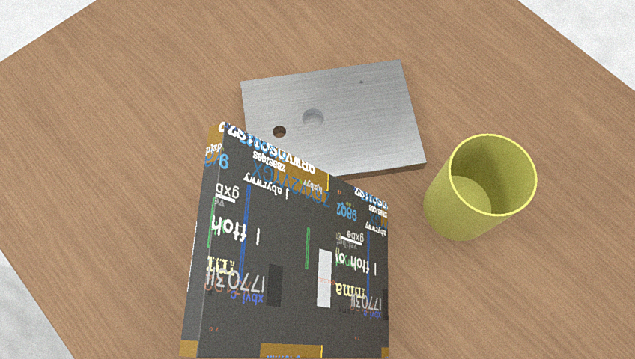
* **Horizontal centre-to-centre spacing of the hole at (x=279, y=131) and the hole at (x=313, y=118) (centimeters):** 3.9
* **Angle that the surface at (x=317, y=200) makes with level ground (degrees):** 52
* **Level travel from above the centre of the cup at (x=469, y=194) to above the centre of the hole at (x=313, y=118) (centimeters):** 17.9
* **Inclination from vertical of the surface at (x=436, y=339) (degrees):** 90
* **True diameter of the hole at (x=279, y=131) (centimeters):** 1.5
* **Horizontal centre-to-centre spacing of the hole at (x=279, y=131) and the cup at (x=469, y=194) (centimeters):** 20.4
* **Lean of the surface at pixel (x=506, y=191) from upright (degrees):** 0
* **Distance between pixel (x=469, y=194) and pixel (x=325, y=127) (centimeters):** 16.8
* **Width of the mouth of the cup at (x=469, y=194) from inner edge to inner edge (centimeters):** 7.1
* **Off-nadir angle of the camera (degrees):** 19
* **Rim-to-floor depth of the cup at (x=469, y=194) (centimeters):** 10.1
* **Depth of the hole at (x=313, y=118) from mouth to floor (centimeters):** 1.1
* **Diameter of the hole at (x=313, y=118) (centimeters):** 2.4
